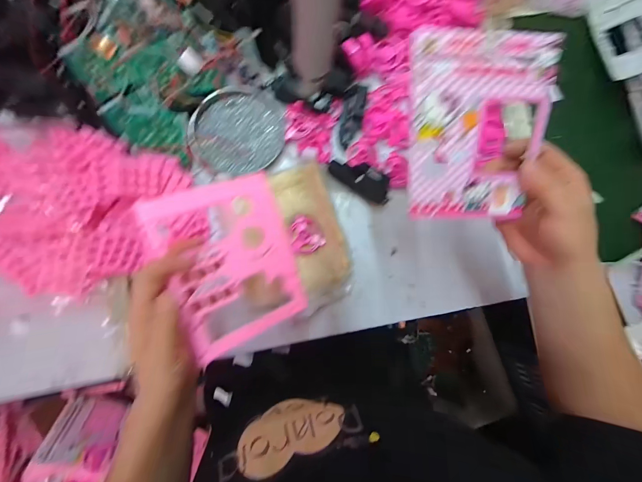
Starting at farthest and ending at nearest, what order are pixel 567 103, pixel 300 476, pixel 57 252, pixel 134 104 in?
pixel 567 103
pixel 134 104
pixel 57 252
pixel 300 476

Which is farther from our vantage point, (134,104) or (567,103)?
(567,103)

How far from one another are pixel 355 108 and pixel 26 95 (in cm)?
48.2

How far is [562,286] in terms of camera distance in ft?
0.898

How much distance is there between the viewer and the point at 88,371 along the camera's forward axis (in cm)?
40.0

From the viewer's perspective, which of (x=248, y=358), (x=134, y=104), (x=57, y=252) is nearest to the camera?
(x=57, y=252)

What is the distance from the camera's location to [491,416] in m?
0.952

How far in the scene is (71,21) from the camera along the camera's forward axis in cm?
37.0

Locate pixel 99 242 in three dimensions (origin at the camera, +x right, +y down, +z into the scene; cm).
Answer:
(-28.7, 0.2, 37.1)

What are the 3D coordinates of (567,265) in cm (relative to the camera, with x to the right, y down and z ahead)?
(22.3, 2.2, 25.9)

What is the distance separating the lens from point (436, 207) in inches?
9.86

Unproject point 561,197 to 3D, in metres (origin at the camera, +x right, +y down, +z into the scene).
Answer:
(0.198, -0.036, 0.237)

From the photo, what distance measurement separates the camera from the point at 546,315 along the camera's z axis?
307mm

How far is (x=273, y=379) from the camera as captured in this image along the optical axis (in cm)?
44.9

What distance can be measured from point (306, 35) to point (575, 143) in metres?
0.562

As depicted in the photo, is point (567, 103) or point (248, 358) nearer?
point (248, 358)

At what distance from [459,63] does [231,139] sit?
1.066ft

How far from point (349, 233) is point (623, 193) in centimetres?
48.3

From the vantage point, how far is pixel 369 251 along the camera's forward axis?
440mm

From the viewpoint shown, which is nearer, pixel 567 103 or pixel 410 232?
pixel 410 232

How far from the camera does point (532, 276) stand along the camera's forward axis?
297mm

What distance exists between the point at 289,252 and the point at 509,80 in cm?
25.1

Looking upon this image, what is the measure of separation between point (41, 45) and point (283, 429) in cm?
56.7
